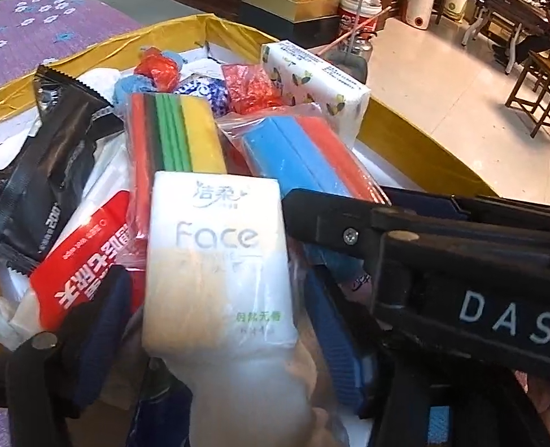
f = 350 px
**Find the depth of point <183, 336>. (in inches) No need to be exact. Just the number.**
4

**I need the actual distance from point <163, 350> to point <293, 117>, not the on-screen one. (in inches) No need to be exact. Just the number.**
5

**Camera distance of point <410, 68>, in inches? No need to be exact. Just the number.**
85

